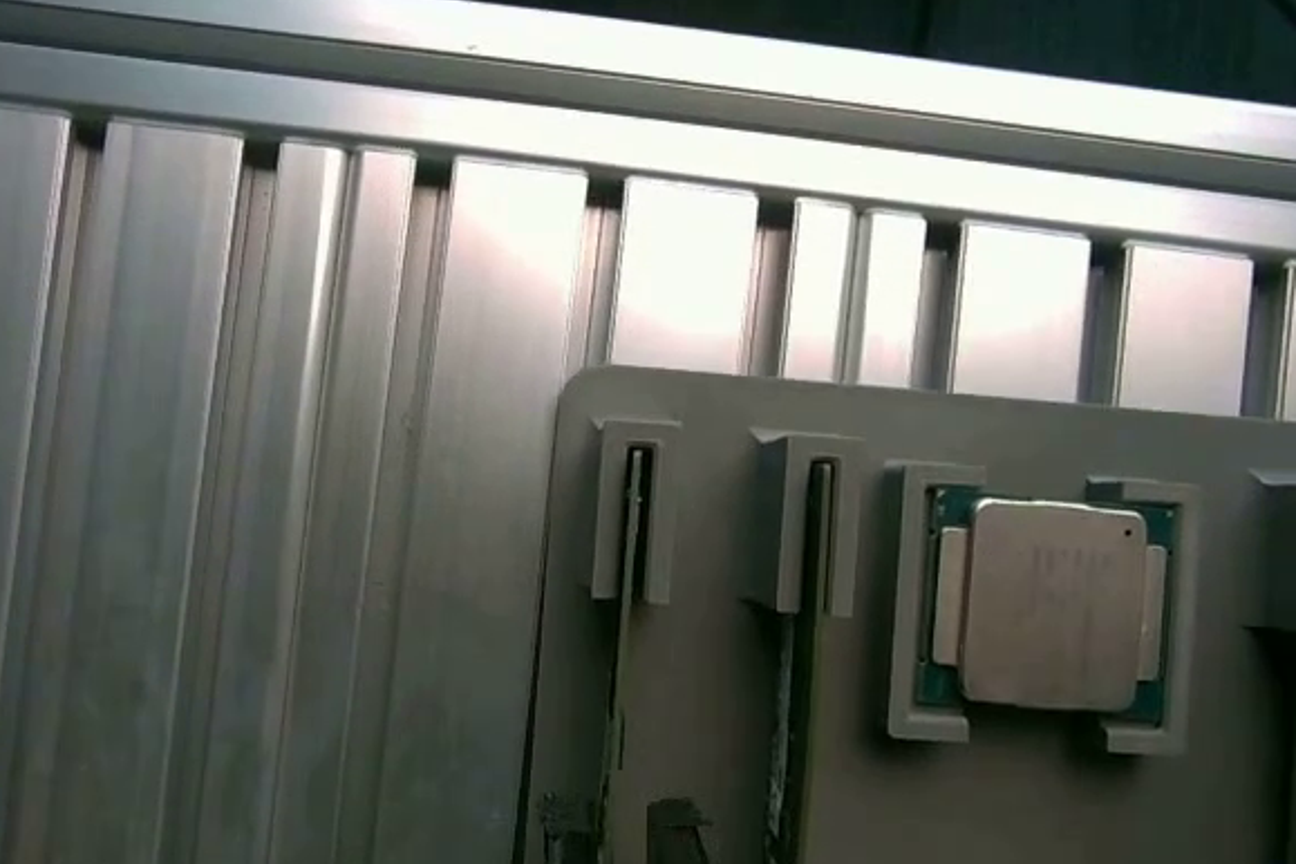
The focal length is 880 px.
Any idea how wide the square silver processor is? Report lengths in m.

0.038 metres

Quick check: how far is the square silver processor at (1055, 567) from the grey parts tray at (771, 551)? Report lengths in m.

0.060 metres

